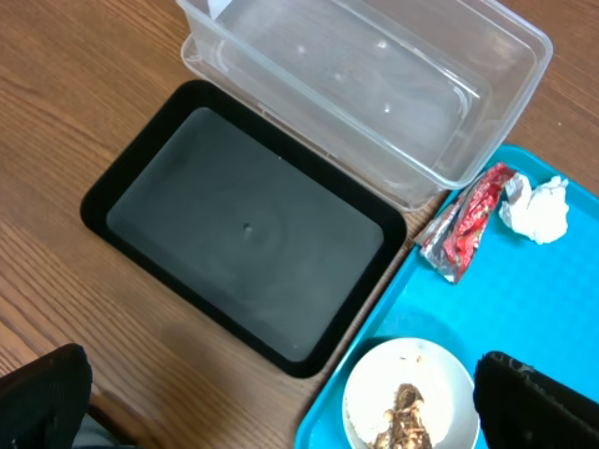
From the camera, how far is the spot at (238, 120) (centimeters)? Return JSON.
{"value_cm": 43.0}
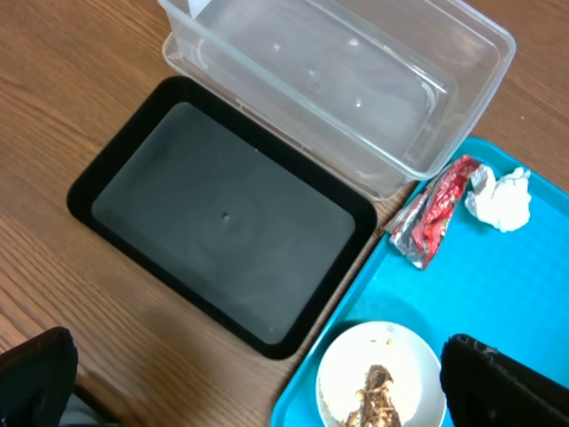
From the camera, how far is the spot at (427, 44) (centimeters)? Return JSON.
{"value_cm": 44.3}
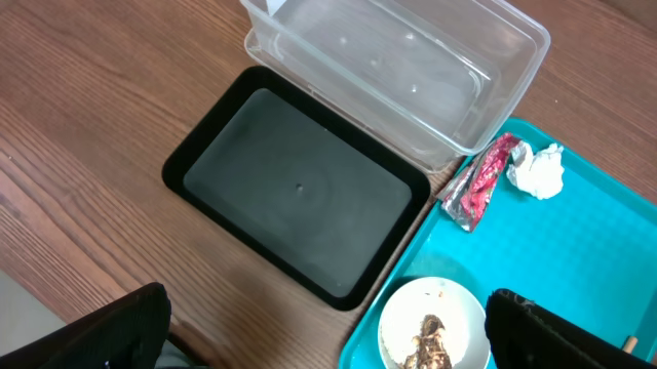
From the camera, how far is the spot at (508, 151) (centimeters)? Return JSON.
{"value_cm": 41.0}
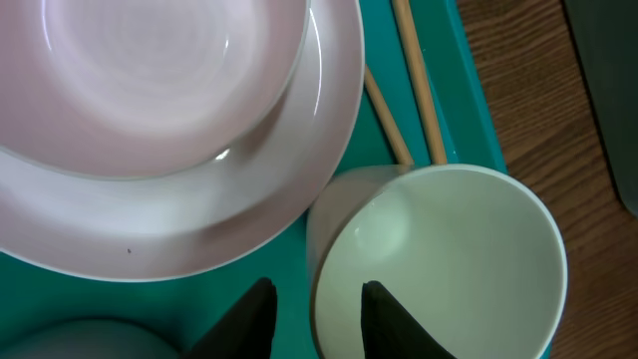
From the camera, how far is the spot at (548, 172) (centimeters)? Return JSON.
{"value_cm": 18.7}
